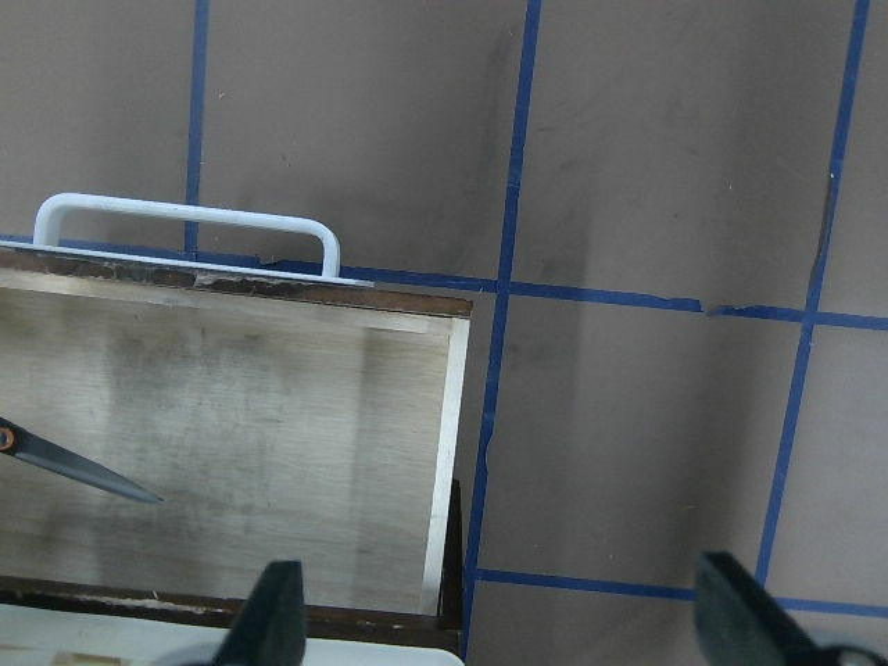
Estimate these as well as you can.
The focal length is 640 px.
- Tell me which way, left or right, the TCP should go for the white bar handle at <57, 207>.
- I'd say left.
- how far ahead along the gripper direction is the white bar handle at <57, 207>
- Around 0.202 m to go.
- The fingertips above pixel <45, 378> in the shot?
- No.
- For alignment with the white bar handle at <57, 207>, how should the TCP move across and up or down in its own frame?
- Shift 0.226 m to the left and 0.109 m up.
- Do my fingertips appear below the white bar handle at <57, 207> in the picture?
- Yes.
